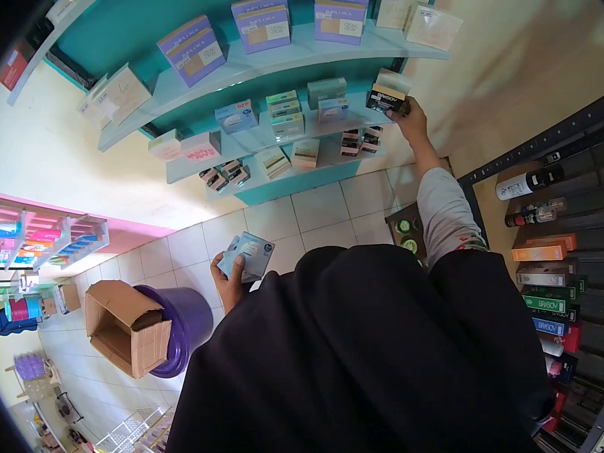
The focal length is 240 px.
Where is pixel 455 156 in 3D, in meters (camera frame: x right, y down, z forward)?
(0.946, -0.455, 1.202)

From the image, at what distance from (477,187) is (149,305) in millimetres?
1265

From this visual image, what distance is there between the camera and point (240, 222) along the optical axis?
4.562ft

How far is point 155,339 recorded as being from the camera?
79.7cm

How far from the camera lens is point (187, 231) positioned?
1.42 m

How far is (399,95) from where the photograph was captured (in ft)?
1.39

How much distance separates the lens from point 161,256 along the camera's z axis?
1392 mm

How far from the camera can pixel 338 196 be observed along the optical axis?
1363mm

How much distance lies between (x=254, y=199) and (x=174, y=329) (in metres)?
0.83

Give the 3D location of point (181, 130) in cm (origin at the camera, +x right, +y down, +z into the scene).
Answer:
(-30.9, -24.2, 50.6)

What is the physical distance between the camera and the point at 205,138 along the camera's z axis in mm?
434

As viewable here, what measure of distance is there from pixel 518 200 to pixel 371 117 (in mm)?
486

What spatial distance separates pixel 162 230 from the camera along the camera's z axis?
1.39 metres

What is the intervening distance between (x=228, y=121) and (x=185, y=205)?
2.433 ft

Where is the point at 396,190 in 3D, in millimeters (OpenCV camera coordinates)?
(569, -221, 1338)

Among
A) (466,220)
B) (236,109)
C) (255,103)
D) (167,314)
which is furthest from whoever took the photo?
(167,314)

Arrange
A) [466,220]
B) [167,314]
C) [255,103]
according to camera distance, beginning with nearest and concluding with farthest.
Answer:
1. [466,220]
2. [255,103]
3. [167,314]

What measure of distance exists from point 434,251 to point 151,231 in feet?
5.36

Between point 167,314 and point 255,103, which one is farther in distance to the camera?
point 167,314

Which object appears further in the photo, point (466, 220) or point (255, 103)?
point (255, 103)

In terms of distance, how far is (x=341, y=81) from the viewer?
0.42 m

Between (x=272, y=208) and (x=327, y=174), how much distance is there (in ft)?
1.26
